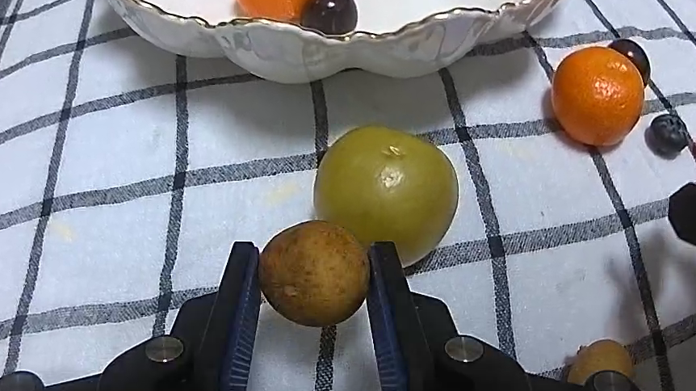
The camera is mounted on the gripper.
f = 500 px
How wide is the yellowish fruit at <311, 264> where the fingers would close on it?
Answer:
Just about 0.024 metres.
Find the distance between the green fruit at <383, 184> and the yellowish fruit at <311, 264>.
Answer:
0.048 metres or so.
Say the depth of the yellowish fruit at <311, 264>.
Answer:
The depth is 0.104 metres.
